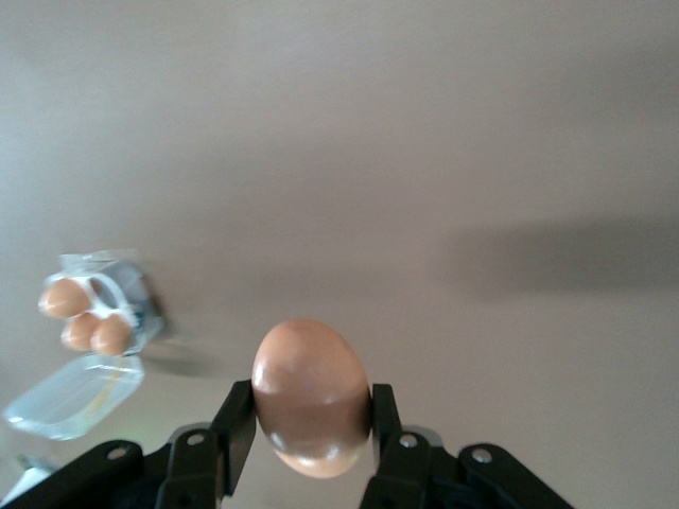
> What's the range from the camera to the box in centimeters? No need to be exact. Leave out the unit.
43
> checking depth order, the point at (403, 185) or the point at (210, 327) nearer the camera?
point at (403, 185)
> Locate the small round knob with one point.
not in this picture
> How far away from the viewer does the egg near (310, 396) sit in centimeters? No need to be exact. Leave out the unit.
15
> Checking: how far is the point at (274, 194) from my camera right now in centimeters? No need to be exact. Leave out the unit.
32
